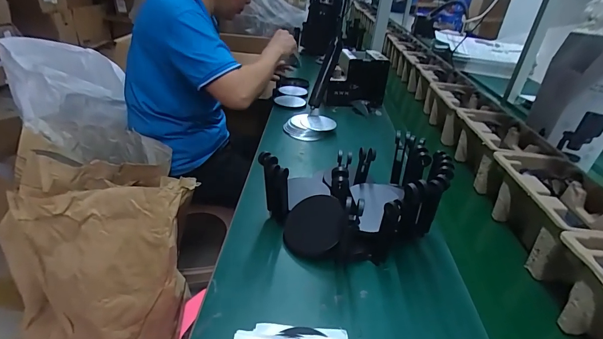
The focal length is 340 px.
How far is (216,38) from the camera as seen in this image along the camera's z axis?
826mm

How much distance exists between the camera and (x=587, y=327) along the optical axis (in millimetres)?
422

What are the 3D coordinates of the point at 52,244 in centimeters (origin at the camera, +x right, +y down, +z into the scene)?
(-57.0, 17.2, 78.0)

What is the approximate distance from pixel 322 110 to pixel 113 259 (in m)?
0.64

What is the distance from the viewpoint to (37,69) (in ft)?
3.34

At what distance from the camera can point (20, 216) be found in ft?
2.43

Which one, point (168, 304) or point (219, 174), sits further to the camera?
point (219, 174)

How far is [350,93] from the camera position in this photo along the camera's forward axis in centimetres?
106.3

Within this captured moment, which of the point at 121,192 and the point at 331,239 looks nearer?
the point at 331,239

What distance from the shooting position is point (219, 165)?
3.541ft

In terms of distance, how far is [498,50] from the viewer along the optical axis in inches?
76.23

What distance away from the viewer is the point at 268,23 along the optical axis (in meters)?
2.19

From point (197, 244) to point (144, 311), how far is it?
84.7 centimetres

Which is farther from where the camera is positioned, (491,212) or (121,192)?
(121,192)

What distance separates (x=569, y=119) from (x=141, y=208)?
3.253 ft

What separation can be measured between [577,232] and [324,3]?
5.364ft

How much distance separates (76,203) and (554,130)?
110.6 centimetres

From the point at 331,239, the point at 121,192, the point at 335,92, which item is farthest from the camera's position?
the point at 335,92

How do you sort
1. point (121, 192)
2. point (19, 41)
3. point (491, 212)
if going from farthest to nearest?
point (19, 41)
point (121, 192)
point (491, 212)

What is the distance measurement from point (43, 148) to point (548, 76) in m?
1.33

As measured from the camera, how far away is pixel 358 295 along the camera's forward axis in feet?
1.47

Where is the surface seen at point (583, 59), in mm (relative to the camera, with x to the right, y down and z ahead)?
(638, -249, 771)

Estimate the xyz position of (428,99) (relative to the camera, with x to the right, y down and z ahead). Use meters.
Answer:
(0.414, -0.229, 1.112)
